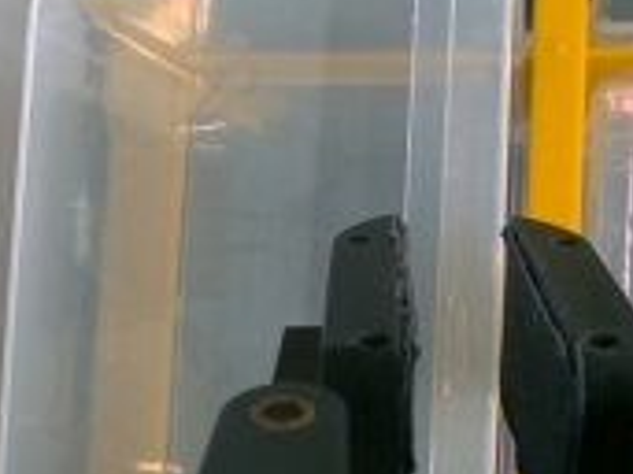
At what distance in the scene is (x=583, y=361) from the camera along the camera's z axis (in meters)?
0.070

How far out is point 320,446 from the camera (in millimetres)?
65

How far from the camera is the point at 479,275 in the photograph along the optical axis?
0.304 feet

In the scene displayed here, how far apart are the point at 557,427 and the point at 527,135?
108 millimetres

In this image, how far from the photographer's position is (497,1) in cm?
9.3

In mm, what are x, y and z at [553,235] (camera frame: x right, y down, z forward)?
(28, 0, 91)

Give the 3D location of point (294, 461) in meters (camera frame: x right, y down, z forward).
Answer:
(-0.002, 0.018, 0.064)

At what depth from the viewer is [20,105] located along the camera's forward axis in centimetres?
17.9

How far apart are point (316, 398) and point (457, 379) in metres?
0.026

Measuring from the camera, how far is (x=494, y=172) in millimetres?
93

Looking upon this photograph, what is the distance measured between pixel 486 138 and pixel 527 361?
0.027 metres

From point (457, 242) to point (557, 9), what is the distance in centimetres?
9.9

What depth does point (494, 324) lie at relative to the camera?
0.092 meters

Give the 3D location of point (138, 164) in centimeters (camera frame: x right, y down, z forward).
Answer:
(-3.5, -1.4, 16.5)

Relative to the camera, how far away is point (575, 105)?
0.554ft

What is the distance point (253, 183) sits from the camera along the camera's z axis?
0.536 ft

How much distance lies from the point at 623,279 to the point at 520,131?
40mm

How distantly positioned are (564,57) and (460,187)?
9.1cm
